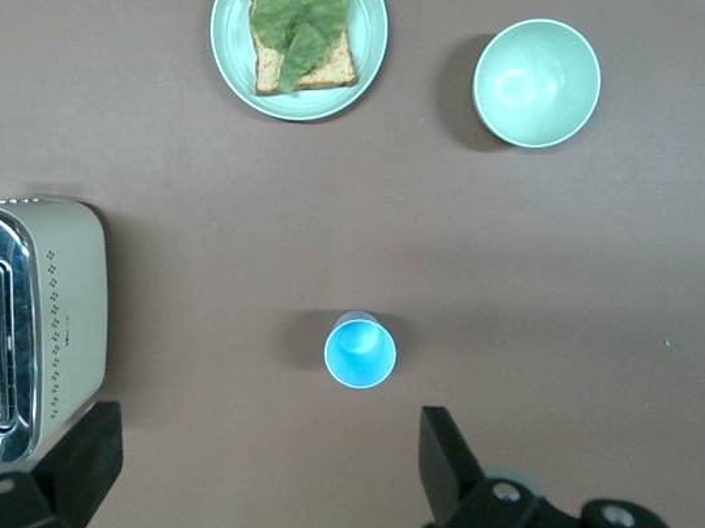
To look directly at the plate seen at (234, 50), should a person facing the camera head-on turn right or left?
right
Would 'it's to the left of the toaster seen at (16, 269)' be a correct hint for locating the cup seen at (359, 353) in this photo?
no
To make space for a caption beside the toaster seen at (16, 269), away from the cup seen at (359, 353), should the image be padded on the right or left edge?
left
